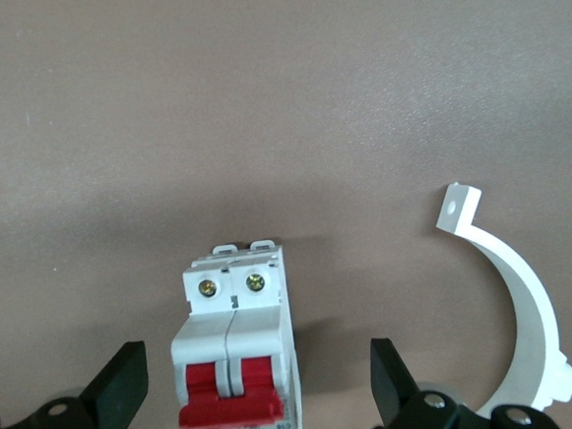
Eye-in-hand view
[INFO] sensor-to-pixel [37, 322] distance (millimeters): 188
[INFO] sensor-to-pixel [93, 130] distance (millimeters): 175
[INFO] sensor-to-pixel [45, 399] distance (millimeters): 193
